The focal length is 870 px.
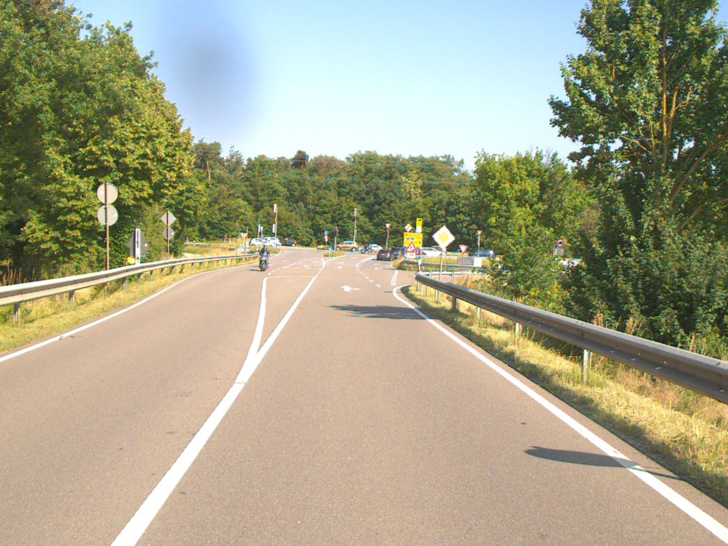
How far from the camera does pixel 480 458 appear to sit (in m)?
6.64

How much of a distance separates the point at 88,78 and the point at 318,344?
9.11m

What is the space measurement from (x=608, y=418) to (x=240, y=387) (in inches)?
158

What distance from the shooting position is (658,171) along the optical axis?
16.6 m

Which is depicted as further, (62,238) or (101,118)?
(62,238)

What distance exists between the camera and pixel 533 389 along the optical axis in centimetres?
1003

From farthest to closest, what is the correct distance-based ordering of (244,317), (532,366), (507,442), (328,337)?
(244,317) → (328,337) → (532,366) → (507,442)

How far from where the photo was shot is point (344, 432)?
7.52 meters

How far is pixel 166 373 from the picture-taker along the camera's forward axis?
10.8 meters

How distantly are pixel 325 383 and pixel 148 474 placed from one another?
4.24m

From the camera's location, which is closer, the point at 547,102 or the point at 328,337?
the point at 328,337

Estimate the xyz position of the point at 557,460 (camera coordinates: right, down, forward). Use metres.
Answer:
(1.47, 1.36, 6.66)

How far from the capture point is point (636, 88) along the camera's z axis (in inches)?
640

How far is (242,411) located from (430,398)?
81.6 inches

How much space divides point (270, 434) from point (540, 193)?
216 feet

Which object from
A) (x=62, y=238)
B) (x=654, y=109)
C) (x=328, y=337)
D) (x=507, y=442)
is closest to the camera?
(x=507, y=442)

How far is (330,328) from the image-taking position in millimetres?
17295

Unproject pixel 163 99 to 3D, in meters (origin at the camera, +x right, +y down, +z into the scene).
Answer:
(-9.65, -7.97, 41.81)

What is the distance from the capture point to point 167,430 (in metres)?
7.44

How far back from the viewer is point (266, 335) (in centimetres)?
1582

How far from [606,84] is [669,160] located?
2813 millimetres

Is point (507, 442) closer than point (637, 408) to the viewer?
Yes

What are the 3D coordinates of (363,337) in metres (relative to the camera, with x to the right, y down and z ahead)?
(0.00, 1.10, 15.74)
